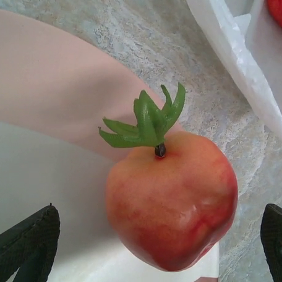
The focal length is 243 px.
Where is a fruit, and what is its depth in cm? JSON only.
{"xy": [170, 201], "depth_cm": 8.6}
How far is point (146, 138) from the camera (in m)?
0.093
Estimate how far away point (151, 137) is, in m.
0.093
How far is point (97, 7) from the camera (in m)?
0.134
